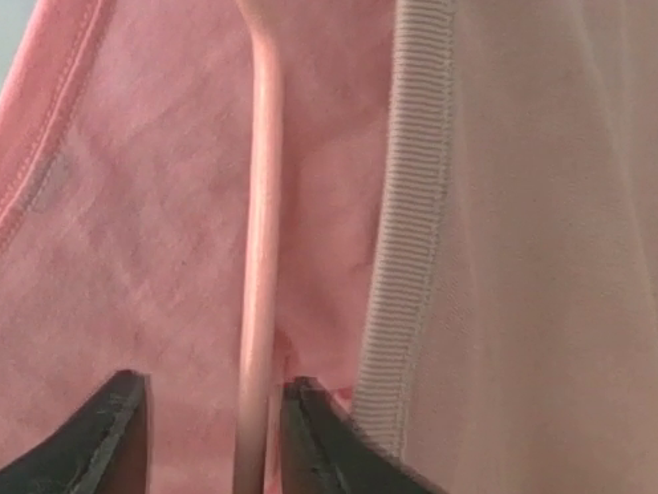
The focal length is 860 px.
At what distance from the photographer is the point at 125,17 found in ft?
0.638

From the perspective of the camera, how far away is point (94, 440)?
0.102 m

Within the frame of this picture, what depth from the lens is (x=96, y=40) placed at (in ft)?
0.632

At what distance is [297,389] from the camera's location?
0.412ft

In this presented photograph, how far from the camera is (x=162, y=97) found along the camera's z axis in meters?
0.213

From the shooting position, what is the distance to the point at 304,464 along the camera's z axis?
99 millimetres
